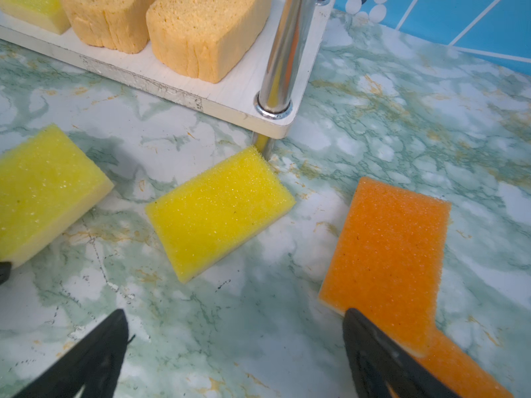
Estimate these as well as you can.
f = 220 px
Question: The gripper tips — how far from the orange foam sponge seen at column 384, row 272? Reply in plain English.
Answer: About 13.4cm from the orange foam sponge seen at column 384, row 272.

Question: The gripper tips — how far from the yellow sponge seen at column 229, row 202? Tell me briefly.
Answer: About 10.8cm from the yellow sponge seen at column 229, row 202.

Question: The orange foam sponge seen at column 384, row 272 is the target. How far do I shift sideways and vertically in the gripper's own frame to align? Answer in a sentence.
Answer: The sideways and vertical offset from the gripper's axis to the orange foam sponge seen at column 384, row 272 is 11.3cm to the right and 3.8cm down.

